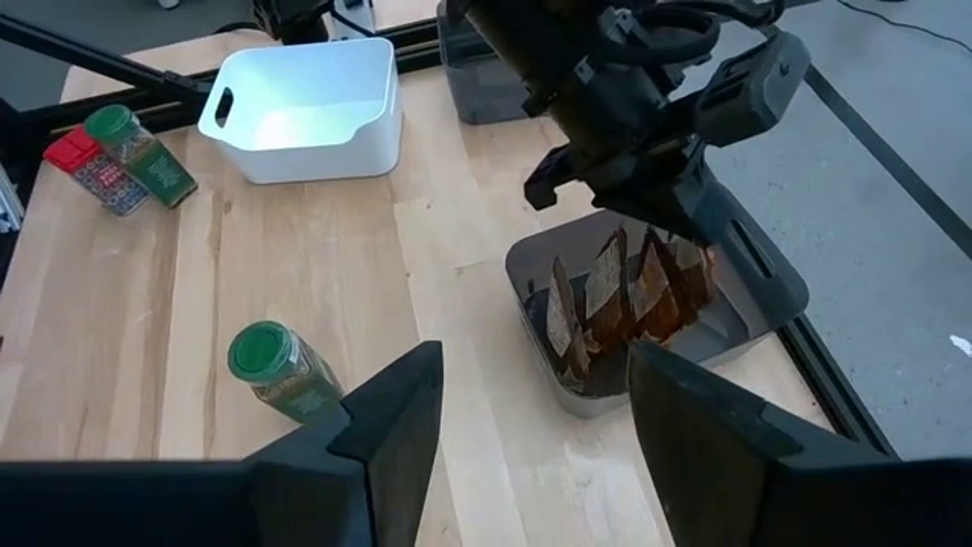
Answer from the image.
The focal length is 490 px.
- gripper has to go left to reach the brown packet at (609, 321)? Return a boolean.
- False
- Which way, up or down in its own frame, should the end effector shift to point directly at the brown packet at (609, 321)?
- Down.
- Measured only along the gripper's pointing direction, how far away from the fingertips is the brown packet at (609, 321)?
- 8.4 inches.
